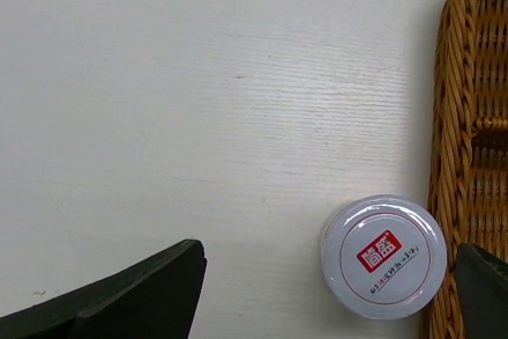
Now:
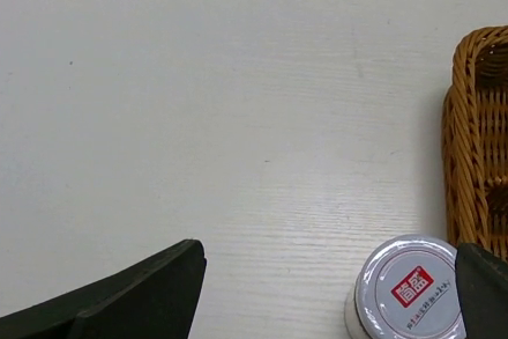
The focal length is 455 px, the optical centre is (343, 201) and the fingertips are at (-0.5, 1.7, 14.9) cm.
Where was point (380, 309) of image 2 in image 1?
[343, 272]
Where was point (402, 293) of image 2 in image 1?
[368, 258]
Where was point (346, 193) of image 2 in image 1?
[326, 117]
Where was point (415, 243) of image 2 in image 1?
[385, 205]
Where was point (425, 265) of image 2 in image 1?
[394, 229]
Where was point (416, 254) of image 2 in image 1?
[386, 217]
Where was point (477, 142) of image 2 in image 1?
[470, 73]
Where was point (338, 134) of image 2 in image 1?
[320, 46]
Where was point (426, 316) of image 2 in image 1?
[391, 281]
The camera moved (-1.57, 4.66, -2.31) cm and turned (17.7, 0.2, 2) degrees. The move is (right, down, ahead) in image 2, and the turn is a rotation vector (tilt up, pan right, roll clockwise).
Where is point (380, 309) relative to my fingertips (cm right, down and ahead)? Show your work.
In image 1: (343, 272)
Lens distortion: small
With the camera's turn undone = (343, 272) rotated by (-17.7, -0.2, -2) degrees = (347, 428)
Disparity in y = 428 - 309 = 119 px
Pixels from centre = 428 - 201 = 227 px
Depth = (focal length * move down - pixels from centre * move ahead) / disparity = (455 * 4.66 - 227 * (-2.31)) / 119 = (2120.3 - (-524.37)) / 119 = 2644.67 / 119 = 22.2 cm
Right of the camera = (x - centre x) * depth / focal length = (380 - 343) * 22.2 / 455 = 1.8 cm
Down from the camera = (y - centre y) * depth / focal length = (309 - 201) * 22.2 / 455 = 5.3 cm
Offset = (right, down, depth) - fingertips = (1.8, 5.3, 22.2) - (-0.5, 1.7, 14.9) = (2.3, 3.6, 7.3) cm
Is that point where the fingertips would close? no
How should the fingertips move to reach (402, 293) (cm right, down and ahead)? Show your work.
In image 1: (368, 258)
Lens distortion: small
With the camera's turn undone = (368, 258) rotated by (-17.7, -0.2, -2) degrees = (373, 411)
Disparity in y = 411 - 293 = 118 px
Pixels from centre = 411 - 201 = 210 px
Depth = (focal length * move down - pixels from centre * move ahead) / disparity = (455 * 4.66 - 210 * (-2.31)) / 118 = (2120.3 - (-485.1)) / 118 = 2605.4 / 118 = 22.1 cm
Right of the camera = (x - centre x) * depth / focal length = (402 - 343) * 22.1 / 455 = 2.9 cm
Down from the camera = (y - centre y) * depth / focal length = (293 - 201) * 22.1 / 455 = 4.5 cm
Offset = (right, down, depth) - fingertips = (2.9, 4.5, 22.1) - (-0.5, 1.7, 14.9) = (3.4, 2.8, 7.2) cm
Is that point where the fingertips would close? no
